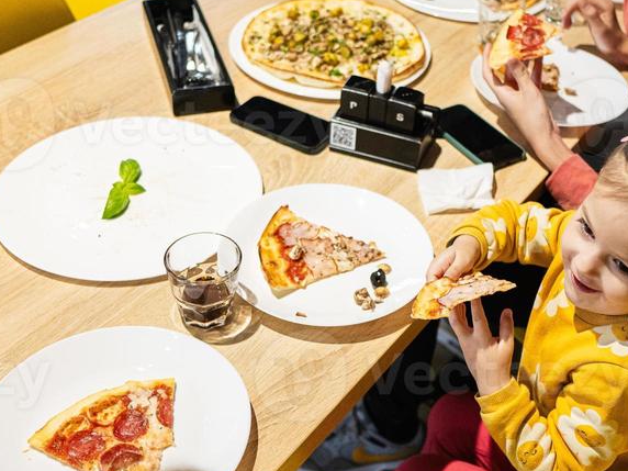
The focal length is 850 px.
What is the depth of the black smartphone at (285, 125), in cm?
154.7
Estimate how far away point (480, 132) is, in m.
1.55
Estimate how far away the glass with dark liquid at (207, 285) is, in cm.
116.8
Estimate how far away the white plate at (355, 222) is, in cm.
129.6
